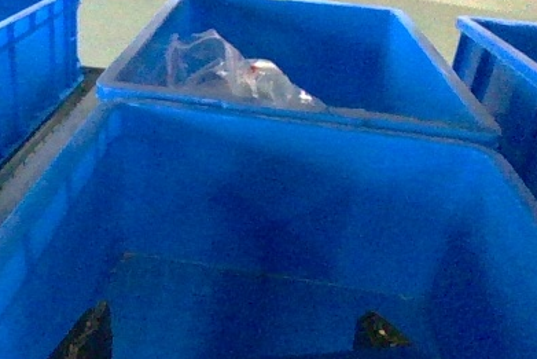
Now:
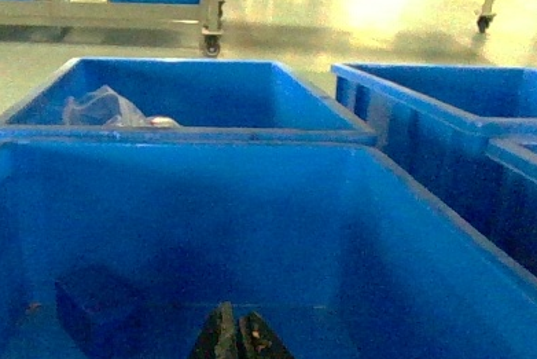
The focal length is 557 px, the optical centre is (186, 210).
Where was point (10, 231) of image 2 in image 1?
[112, 189]
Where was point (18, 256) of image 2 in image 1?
[117, 211]
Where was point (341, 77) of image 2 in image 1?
[466, 36]
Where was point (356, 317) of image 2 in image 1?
[442, 318]
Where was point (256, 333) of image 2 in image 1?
on the gripper
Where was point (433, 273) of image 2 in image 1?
out of view
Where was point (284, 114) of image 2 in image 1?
[396, 74]
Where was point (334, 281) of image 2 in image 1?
[425, 275]
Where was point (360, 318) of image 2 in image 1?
[446, 321]
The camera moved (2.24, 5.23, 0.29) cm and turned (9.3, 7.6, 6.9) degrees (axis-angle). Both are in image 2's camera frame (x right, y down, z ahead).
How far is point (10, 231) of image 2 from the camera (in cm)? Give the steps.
Match in image 1: (112, 189)
Lens distortion: small
Without the rotation = (112, 189) rotated by (-9.3, -7.6, -6.9) degrees = (38, 294)
Shift in y = 294 - 231 = 63 px
Pixels from centre = 294 - 210 = 84 px
Depth = (focal length * move down - pixels from centre * move ahead) / shift = (557 * 5.23 - 84 * 0.29) / 63 = (2913.11 - 24.36) / 63 = 2888.75 / 63 = 45.9 cm
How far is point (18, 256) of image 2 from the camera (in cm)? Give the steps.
Match in image 1: (117, 211)
Lens distortion: small
Without the rotation = (117, 211) rotated by (-9.3, -7.6, -6.9) degrees = (45, 317)
Shift in y = 317 - 256 = 61 px
Pixels from centre = 317 - 210 = 107 px
Depth = (focal length * move down - pixels from centre * move ahead) / shift = (557 * 5.23 - 107 * 0.29) / 61 = (2913.11 - 31.03) / 61 = 2882.08 / 61 = 47.2 cm
